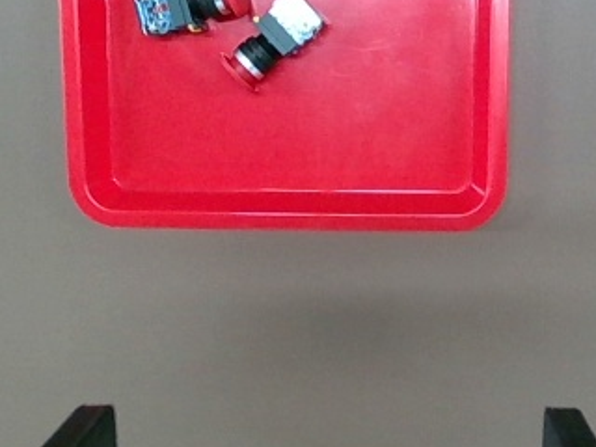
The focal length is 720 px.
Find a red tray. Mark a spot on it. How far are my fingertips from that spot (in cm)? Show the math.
Where the fingertips would meet: at (332, 422), depth ≈ 16.4 cm
Red tray: at (379, 127), depth ≈ 56.2 cm
Ahead = object depth - fingertip depth = 56.2 - 16.4 = 39.8 cm
Right of the fingertips ≈ 1.1 cm
Down from the fingertips ≈ -7.9 cm
Straight-line distance = sqrt(ahead^2 + right^2 + down^2) = sqrt(39.8^2 + 1.1^2 + (-7.9)^2) = 40.6 cm
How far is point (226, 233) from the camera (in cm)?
57.8
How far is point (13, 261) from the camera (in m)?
0.587
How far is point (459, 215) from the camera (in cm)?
54.0
